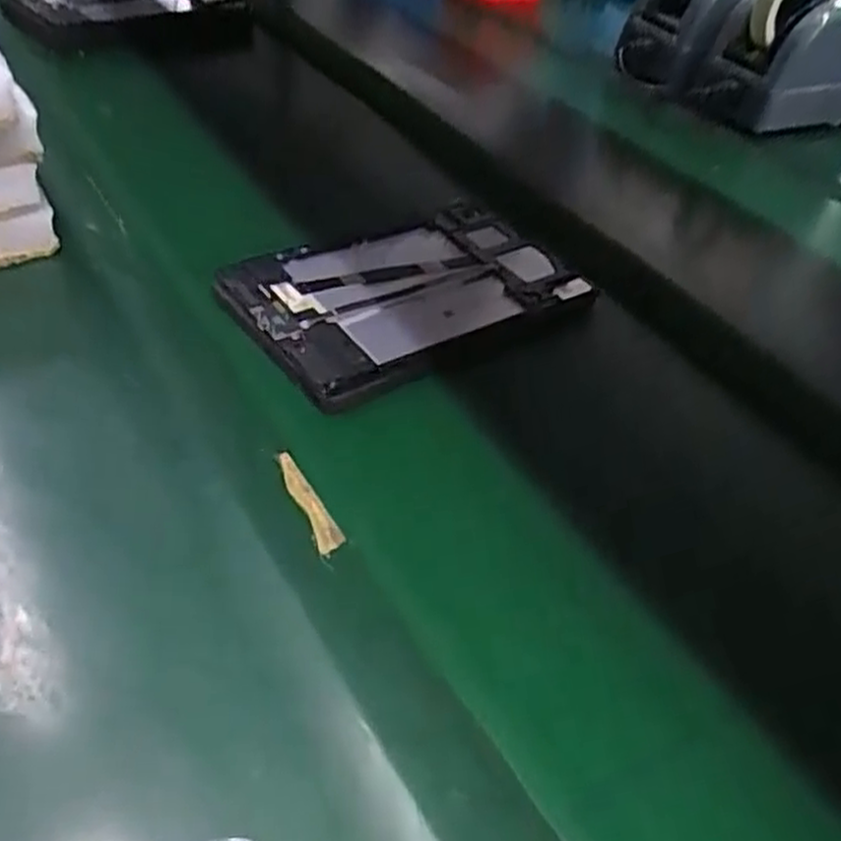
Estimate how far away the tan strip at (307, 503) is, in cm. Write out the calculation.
Endpoints: (284, 451), (335, 551)
Physical size: about 5.9 cm
Size in pixels = sqrt((335 - 284)^2 + (551 - 451)^2) = 112 px
Focal length: about 780 px
Distance from the camera = focal length * physical size / size in pixels = 780 * 5.9 / 112 = 41.1 cm
